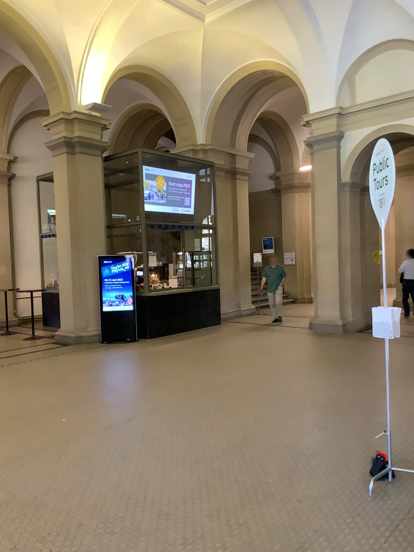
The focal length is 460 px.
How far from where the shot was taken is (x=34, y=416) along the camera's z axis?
4.85 metres

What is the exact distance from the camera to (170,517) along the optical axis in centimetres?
295

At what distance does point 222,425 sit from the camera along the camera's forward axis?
4.52 meters

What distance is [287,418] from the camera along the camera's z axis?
4.61 m

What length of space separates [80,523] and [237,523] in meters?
0.99

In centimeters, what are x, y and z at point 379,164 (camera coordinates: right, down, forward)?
(122, -74, 321)

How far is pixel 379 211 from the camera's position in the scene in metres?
3.39

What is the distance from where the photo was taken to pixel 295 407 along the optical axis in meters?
4.91

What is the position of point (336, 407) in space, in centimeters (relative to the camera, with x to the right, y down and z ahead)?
(137, 144, 481)

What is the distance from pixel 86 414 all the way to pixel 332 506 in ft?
9.37

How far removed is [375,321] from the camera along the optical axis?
10.7 ft

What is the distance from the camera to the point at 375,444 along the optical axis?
386 cm

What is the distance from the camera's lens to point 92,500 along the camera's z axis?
317 centimetres

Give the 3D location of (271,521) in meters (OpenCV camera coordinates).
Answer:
(0.41, 1.57, 2.87)
